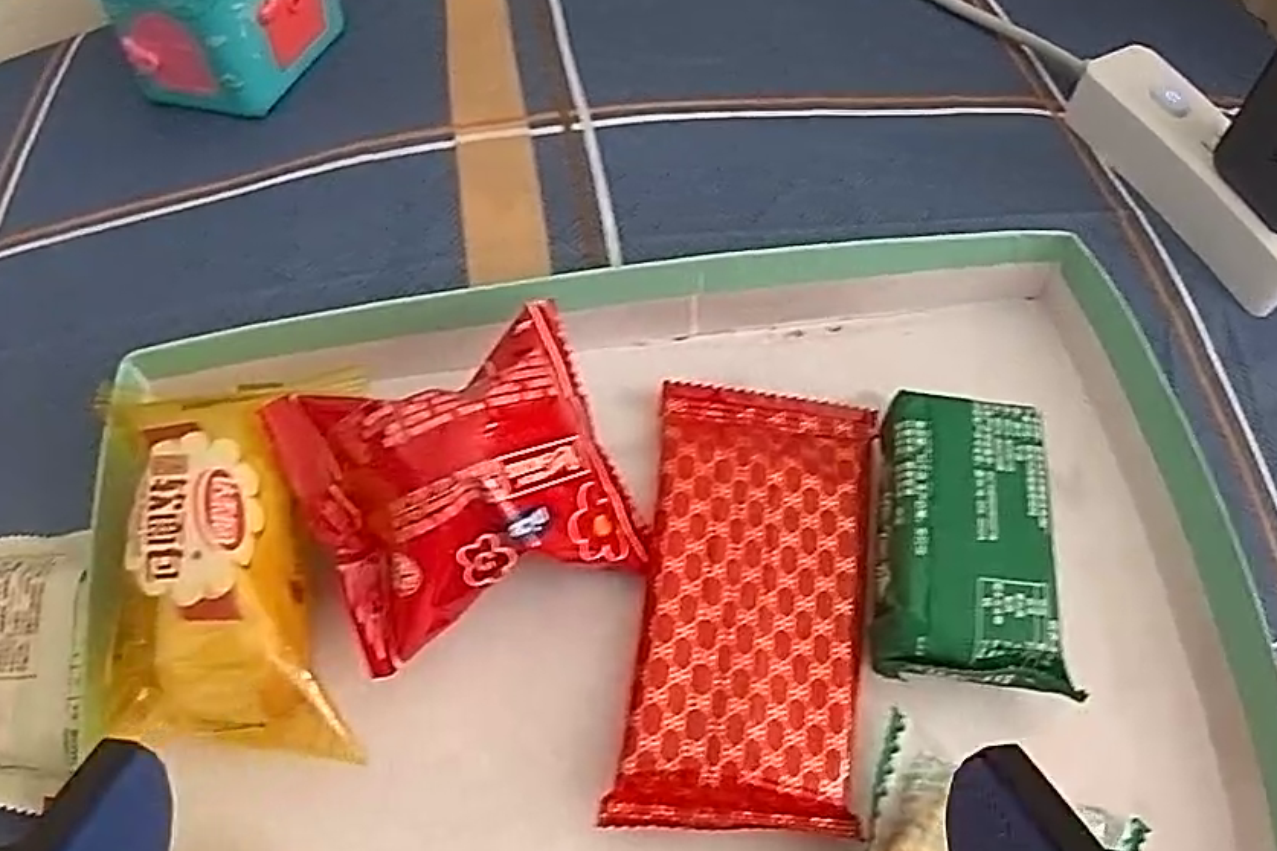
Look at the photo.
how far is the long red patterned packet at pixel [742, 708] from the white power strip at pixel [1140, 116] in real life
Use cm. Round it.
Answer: 27 cm
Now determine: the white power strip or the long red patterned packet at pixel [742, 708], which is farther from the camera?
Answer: the white power strip
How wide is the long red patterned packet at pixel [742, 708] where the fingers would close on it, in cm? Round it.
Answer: 5 cm
